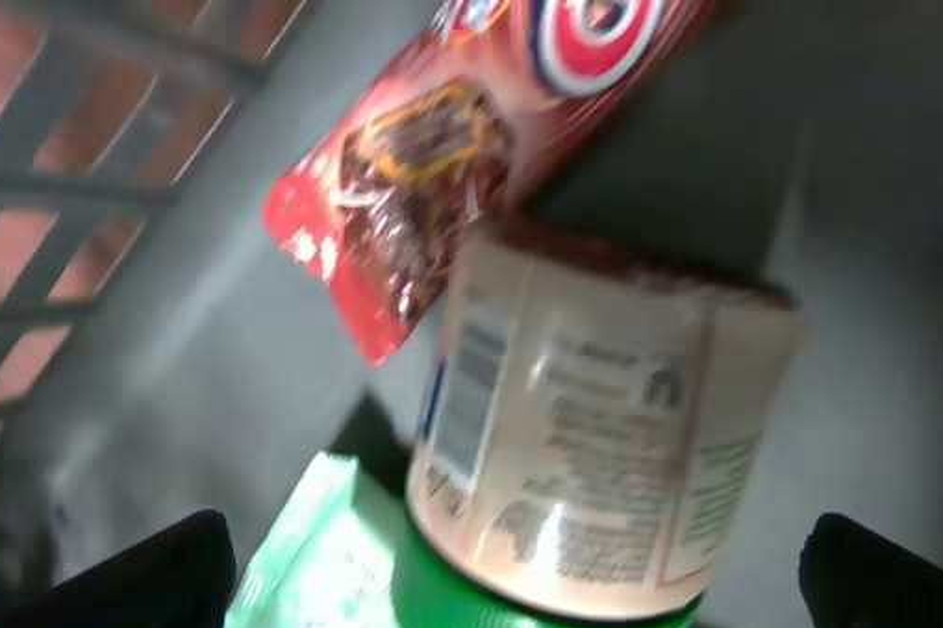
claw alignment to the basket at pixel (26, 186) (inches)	3 to the left; 2 up
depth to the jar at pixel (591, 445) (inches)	4
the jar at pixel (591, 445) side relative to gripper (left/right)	right
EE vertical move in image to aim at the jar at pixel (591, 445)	up
